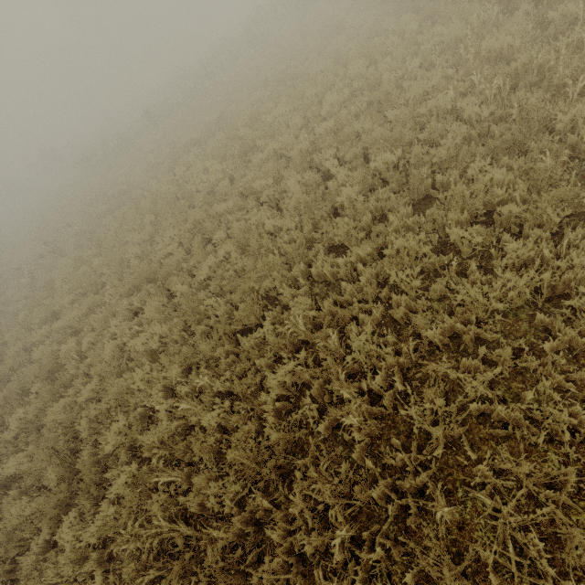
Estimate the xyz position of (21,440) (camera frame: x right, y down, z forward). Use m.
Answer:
(-6.57, 3.58, 7.09)

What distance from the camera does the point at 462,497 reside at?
9.59 ft

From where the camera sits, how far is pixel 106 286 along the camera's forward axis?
9734 millimetres

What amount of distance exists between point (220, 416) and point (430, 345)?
3197 millimetres

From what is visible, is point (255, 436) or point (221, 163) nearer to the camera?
point (255, 436)

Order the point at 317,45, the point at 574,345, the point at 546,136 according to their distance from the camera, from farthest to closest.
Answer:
the point at 317,45
the point at 546,136
the point at 574,345

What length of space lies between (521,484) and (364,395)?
175 centimetres

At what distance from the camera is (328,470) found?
3.22m

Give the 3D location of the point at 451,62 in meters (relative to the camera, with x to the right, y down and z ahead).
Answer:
(3.79, -5.49, 6.98)

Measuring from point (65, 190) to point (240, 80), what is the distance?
21199 millimetres

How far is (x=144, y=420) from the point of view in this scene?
563 centimetres

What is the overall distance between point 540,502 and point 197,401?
4.54m

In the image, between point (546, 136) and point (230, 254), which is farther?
point (230, 254)

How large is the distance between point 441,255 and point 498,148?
217 centimetres

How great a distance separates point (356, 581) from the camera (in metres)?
2.90

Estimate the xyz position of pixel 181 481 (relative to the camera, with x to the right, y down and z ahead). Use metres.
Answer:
(-1.66, 2.82, 4.37)

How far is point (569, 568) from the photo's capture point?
7.82 feet

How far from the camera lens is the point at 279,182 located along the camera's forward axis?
832cm

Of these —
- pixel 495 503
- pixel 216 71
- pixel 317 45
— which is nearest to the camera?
pixel 495 503

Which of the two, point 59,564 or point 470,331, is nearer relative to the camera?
point 470,331

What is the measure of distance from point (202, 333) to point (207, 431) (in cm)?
220

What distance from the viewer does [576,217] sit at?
3.98 metres

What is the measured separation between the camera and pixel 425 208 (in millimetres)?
5379
